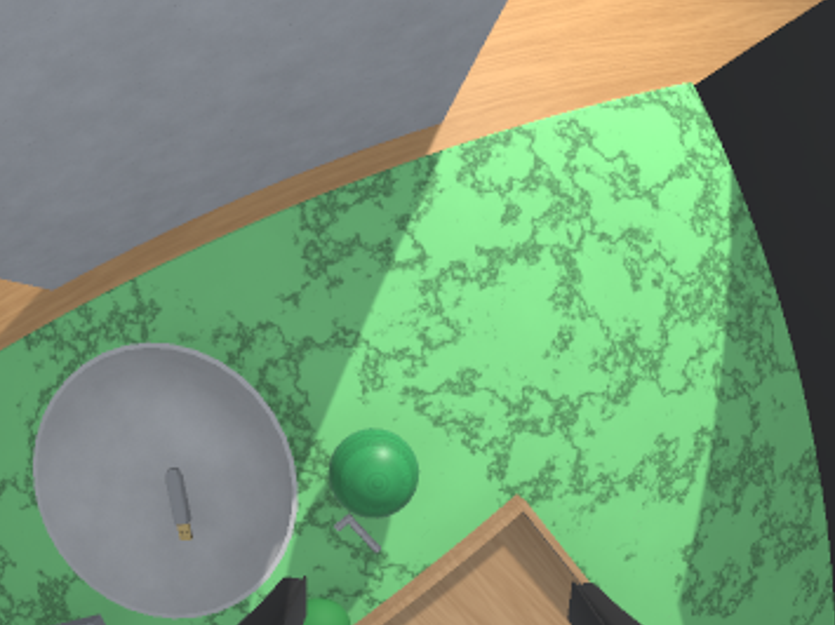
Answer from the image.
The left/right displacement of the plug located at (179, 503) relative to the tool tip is 159 millimeters to the left.
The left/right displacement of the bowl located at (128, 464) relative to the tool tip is 201 millimeters to the left.
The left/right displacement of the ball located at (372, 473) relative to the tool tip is 31 millimeters to the left.
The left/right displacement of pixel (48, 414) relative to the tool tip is 227 millimeters to the left.
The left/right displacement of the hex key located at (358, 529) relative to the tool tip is 45 millimeters to the left.
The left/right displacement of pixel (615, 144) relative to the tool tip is 149 millimeters to the right.
